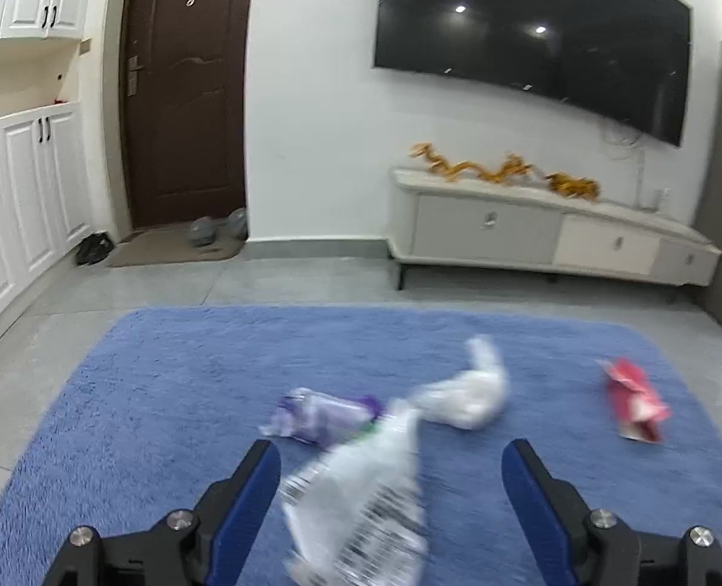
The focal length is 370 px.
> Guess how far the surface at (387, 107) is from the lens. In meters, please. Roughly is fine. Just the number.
1.33
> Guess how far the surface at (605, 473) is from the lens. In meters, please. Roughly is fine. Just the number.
0.18
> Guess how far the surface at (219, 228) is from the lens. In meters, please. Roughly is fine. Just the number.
1.95
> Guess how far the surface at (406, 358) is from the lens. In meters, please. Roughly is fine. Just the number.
0.28
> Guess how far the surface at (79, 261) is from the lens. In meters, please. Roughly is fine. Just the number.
1.64
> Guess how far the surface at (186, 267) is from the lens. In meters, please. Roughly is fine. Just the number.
1.56
